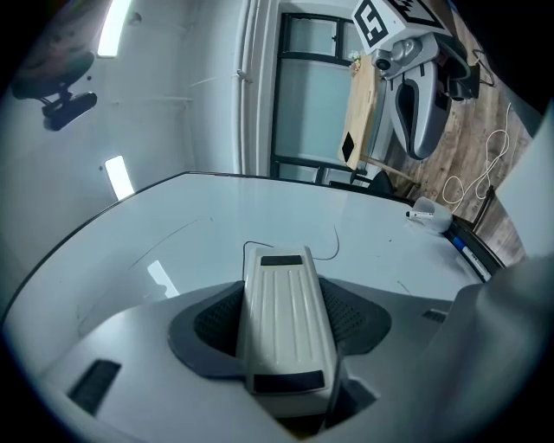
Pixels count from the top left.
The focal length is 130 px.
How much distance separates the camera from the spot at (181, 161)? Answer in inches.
70.7 inches

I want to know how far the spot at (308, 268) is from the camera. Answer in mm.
95 millimetres

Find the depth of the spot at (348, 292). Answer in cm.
6.4 centimetres

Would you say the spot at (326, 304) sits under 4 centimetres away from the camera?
Nope

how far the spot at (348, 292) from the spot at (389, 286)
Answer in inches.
4.1 inches

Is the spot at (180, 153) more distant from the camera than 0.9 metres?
Yep

